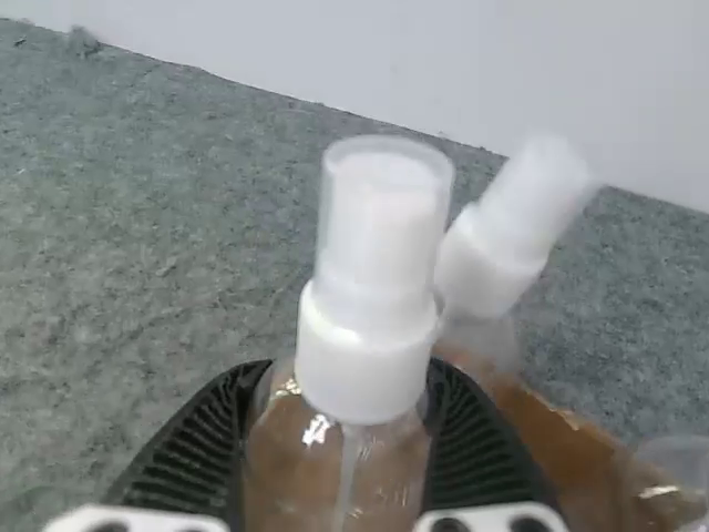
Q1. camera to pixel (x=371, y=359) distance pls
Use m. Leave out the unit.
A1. 0.096

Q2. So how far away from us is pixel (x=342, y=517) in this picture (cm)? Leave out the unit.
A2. 11.0

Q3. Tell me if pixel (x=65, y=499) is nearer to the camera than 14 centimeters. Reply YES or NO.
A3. NO.

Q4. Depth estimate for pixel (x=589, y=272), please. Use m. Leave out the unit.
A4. 0.310

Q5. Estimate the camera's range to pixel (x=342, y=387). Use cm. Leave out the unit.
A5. 10.0

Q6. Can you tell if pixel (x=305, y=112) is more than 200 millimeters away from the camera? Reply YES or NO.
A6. YES.

